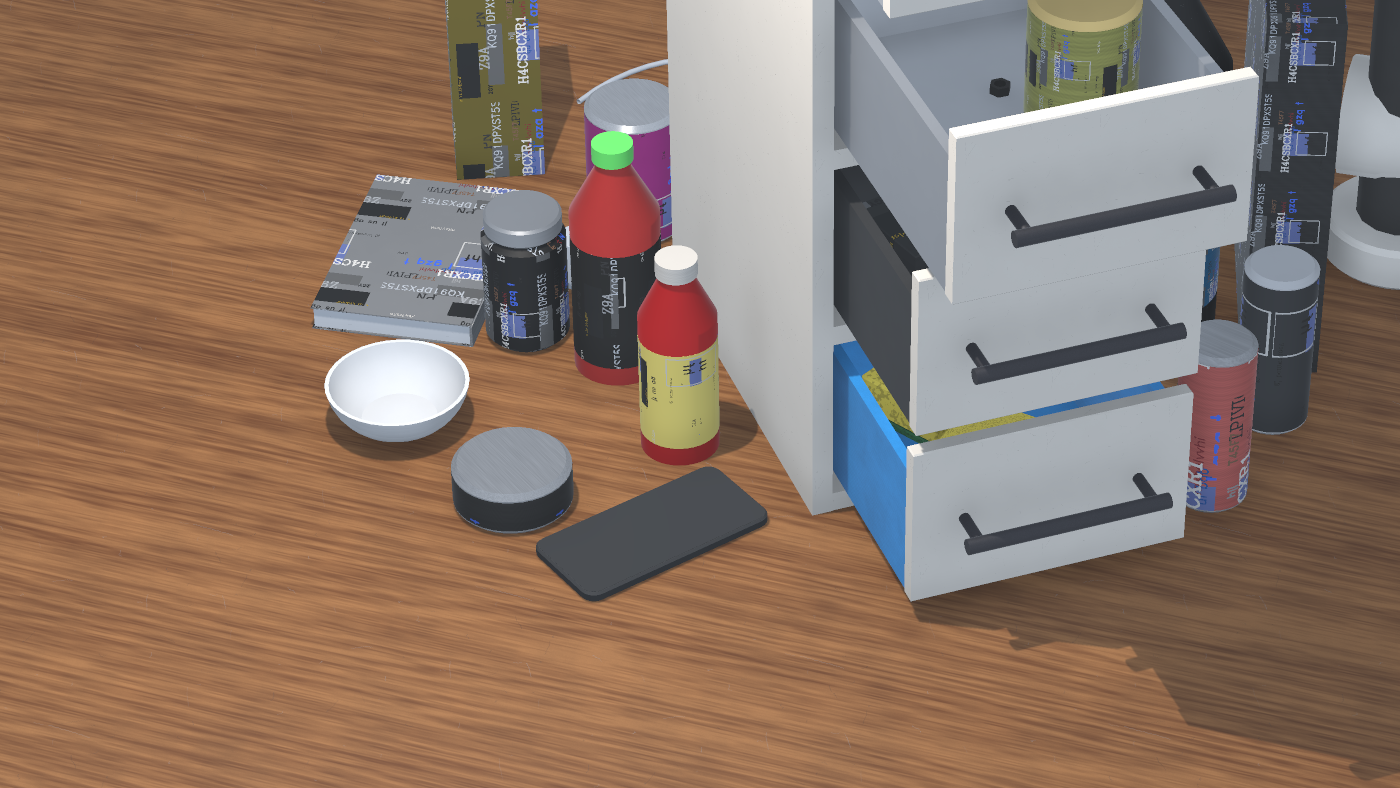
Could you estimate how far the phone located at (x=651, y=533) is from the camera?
2.89 m
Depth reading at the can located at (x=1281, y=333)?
2.93 m
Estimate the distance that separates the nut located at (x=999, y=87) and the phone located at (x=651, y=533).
0.40 m
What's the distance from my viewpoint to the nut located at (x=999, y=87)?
2.78 m
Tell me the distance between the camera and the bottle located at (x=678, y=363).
2.91 m
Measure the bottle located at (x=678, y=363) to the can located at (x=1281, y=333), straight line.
0.42 m
